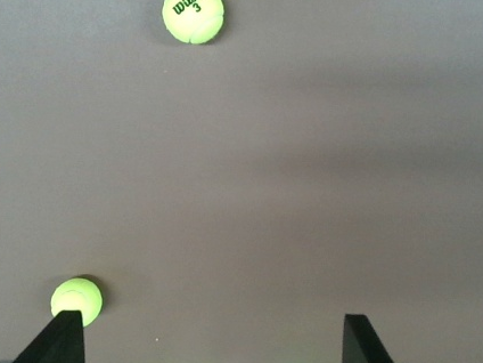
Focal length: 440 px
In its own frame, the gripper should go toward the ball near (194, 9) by 4.1 centimetres left and 20.7 centimetres up.
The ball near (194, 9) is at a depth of 47.1 centimetres.
